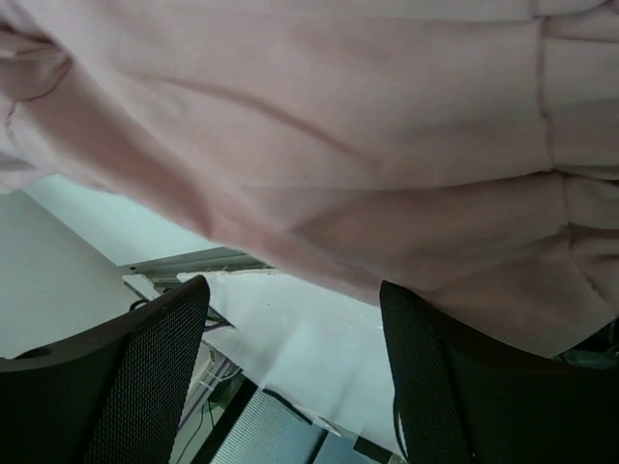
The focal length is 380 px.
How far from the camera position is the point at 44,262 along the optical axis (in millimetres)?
772

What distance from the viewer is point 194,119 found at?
5.43 inches

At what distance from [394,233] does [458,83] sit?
4.9 cm

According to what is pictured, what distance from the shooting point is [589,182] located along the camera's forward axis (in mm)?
99

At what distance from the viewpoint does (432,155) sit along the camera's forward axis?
0.354ft

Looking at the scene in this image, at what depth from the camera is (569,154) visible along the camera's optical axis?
9.2 centimetres

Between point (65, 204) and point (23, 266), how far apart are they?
0.259 metres

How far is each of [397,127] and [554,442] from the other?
8.2 cm

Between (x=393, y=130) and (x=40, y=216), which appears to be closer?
(x=393, y=130)

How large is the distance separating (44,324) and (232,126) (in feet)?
2.766

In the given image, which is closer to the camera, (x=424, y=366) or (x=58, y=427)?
(x=58, y=427)

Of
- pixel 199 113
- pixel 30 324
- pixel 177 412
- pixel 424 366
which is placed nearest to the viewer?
pixel 424 366

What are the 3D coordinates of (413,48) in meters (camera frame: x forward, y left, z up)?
(0.093, -0.026, 0.047)

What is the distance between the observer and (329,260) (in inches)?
5.70

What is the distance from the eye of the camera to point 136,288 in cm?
80.7

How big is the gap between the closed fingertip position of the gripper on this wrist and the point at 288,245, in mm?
14

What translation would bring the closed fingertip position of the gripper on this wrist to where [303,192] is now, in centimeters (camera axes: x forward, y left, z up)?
(-1.7, -0.4, 3.2)

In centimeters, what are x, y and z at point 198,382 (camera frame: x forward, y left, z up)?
(86.7, 25.6, -33.3)

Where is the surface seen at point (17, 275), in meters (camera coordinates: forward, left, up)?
(0.746, 0.582, -0.074)

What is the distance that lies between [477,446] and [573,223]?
0.076 meters

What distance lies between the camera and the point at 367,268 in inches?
5.35

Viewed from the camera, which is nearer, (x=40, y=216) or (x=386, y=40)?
(x=386, y=40)

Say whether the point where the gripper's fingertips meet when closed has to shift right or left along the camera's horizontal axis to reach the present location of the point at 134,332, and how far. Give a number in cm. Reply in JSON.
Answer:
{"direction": "left", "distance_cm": 3.4}

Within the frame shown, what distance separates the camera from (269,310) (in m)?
0.406

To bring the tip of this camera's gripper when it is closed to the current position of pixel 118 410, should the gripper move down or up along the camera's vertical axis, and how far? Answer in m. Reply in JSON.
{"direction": "down", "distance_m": 0.019}

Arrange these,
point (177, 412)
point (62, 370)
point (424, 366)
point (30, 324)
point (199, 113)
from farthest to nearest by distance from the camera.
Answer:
point (30, 324), point (199, 113), point (177, 412), point (424, 366), point (62, 370)

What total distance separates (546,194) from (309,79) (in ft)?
0.242
